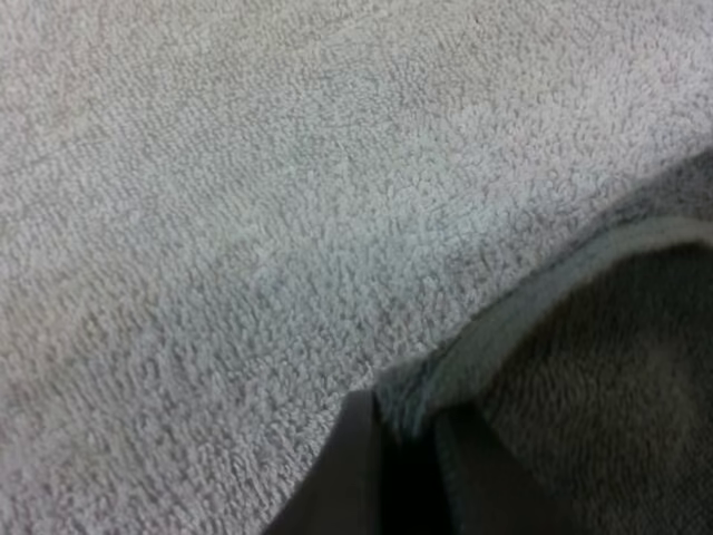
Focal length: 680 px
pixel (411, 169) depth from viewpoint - 202 millimeters
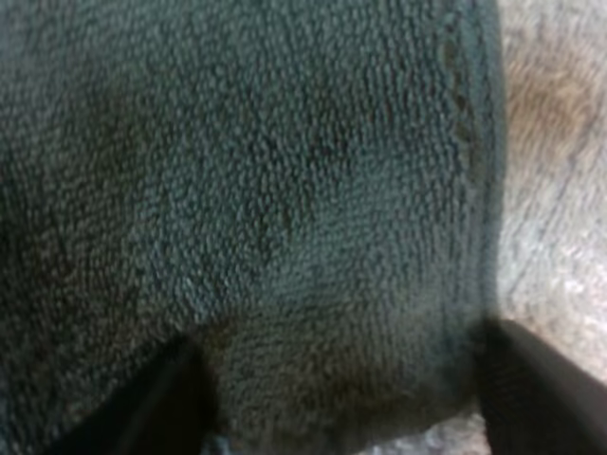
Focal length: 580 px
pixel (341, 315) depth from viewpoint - 102 millimeters
